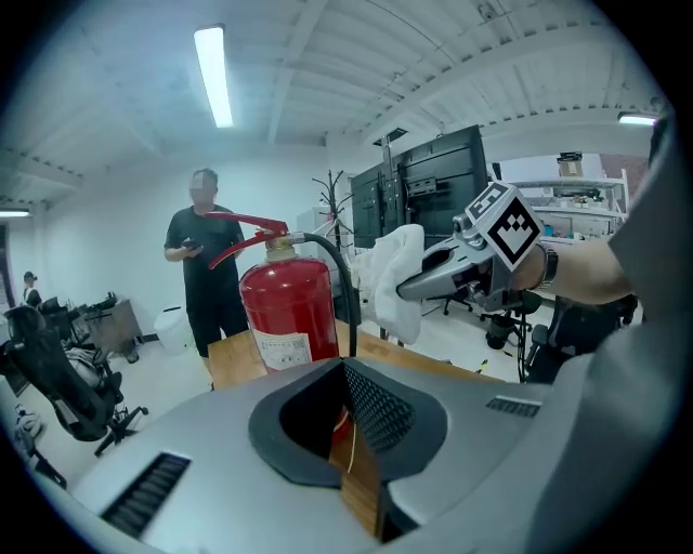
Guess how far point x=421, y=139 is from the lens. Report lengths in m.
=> 2.218m.
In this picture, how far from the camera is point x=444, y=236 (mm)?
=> 802mm.
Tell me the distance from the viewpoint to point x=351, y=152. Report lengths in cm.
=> 246.2cm.
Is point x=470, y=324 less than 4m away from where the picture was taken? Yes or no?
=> Yes.
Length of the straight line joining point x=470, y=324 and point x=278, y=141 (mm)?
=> 3691mm.
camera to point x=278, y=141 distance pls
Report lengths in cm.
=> 207.4cm.
